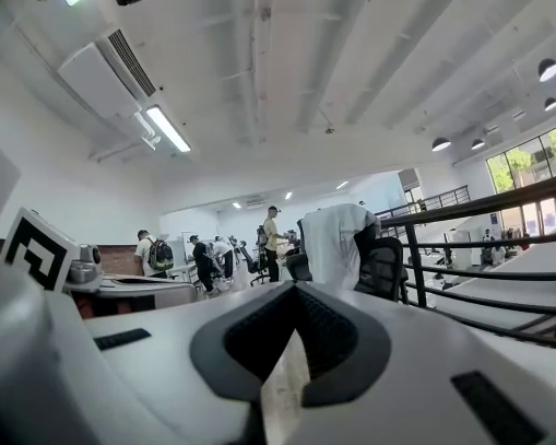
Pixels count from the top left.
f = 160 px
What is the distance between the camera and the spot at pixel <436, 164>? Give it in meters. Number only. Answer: 4.17
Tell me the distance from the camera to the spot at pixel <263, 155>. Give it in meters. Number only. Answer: 4.09
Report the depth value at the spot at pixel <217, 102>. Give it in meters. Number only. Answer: 2.50
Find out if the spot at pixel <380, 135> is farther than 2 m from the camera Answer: Yes
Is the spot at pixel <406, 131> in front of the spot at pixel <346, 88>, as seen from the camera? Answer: No
